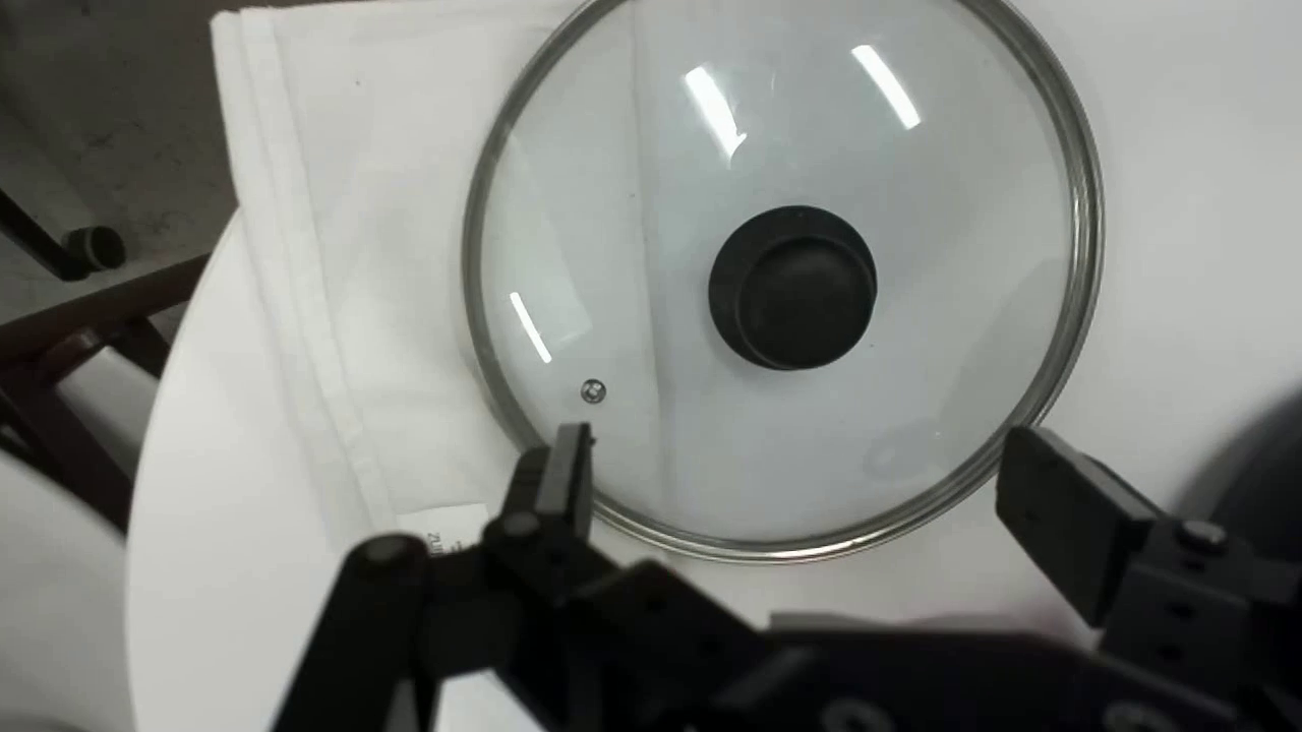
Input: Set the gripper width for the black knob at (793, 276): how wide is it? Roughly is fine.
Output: around 6 cm
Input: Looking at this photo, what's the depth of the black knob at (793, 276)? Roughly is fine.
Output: around 23 cm
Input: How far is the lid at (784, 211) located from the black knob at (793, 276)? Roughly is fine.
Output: around 3 cm
